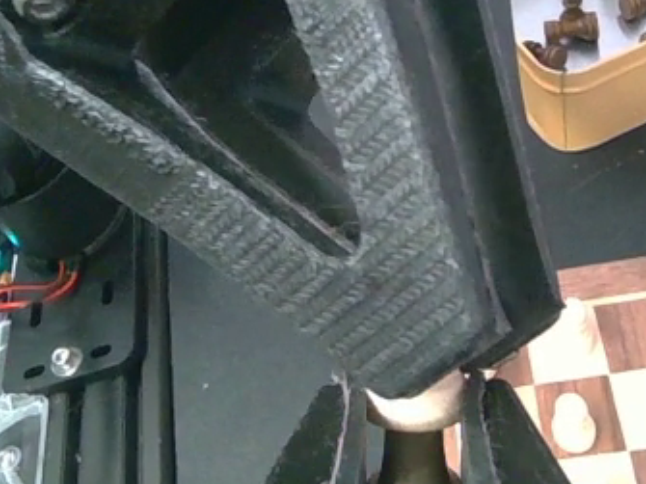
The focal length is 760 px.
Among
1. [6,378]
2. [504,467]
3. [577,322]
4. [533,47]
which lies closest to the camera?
[504,467]

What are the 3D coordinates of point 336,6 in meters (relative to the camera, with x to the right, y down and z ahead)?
(0.001, -0.023, 0.073)

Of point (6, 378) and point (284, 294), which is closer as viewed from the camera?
point (284, 294)

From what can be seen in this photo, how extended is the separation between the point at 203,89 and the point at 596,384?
234 millimetres

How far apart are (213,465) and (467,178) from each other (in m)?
0.28

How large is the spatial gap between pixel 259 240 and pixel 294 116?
4.4 cm

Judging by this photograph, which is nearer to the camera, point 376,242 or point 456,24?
point 376,242

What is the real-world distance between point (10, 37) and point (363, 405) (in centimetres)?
5.9

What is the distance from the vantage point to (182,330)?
0.40 meters

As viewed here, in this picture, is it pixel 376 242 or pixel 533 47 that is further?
pixel 533 47

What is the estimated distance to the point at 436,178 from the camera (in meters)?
0.07

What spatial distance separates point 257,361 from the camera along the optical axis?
0.37 metres

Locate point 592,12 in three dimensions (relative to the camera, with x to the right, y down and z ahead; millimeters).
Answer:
(157, -133, 417)

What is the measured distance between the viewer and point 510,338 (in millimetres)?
93

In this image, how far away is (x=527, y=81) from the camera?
374mm

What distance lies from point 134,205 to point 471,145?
4.2cm

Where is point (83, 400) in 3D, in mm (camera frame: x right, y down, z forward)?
(-116, 76, 389)

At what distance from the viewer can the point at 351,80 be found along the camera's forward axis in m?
0.07

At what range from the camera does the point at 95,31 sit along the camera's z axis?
9.5 centimetres

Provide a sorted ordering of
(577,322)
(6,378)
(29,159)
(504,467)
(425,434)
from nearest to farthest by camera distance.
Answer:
(504,467) → (425,434) → (577,322) → (29,159) → (6,378)

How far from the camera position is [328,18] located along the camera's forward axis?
0.242 ft

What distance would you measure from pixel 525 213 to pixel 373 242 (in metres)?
0.02

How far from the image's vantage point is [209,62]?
0.12 m
